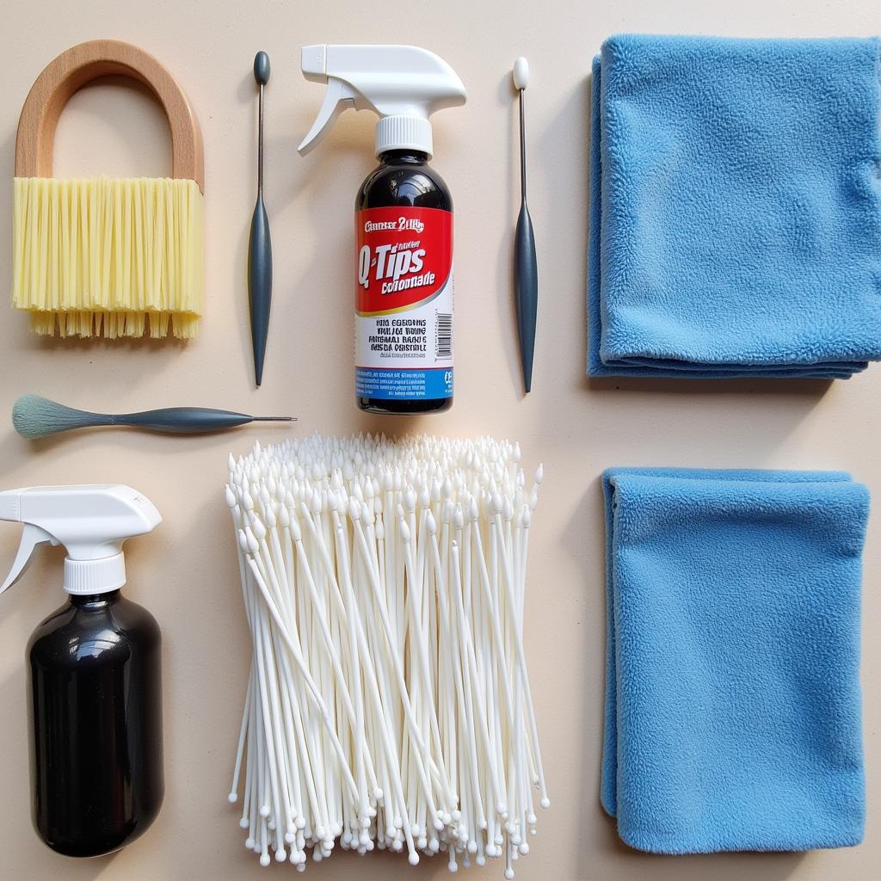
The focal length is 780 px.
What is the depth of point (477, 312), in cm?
36.8
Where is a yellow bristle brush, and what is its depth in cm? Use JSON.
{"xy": [107, 217], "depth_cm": 34.5}
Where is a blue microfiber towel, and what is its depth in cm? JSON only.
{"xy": [733, 659], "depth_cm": 36.2}
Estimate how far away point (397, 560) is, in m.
0.336
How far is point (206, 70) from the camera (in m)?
0.362
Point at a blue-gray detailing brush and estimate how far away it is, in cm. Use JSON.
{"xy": [524, 248], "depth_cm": 36.1}
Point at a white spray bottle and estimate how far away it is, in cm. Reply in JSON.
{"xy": [396, 222], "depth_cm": 32.4}
